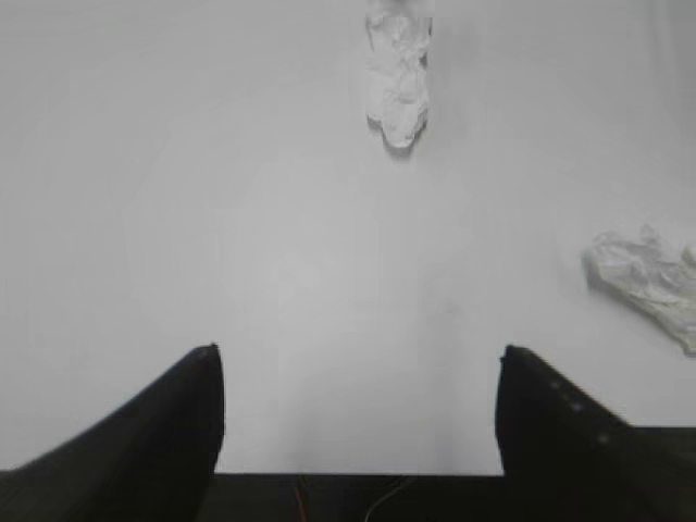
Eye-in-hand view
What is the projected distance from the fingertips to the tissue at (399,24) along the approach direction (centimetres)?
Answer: Something like 25.2 cm.
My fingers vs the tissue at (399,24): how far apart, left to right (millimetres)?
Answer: Close to 27 mm right.
